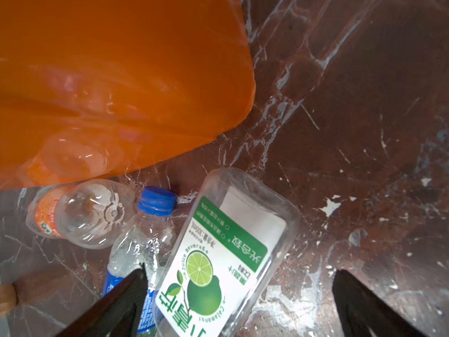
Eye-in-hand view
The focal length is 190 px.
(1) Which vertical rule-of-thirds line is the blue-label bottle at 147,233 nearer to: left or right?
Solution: left
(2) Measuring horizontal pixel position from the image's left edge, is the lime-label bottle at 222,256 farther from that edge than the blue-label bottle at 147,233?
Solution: yes
